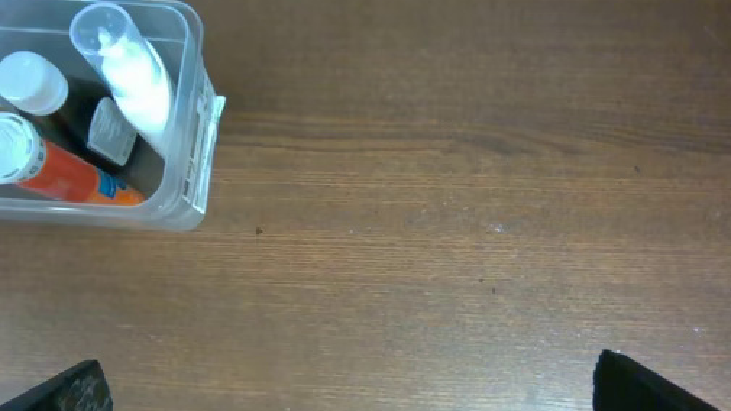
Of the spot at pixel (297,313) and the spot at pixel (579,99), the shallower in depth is the spot at pixel (297,313).
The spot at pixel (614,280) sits 34.9 cm from the camera.
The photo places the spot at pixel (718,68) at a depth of 39.4 cm.
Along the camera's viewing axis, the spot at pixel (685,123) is 38.1 cm out.
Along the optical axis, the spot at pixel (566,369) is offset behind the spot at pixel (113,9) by 11.3 cm.
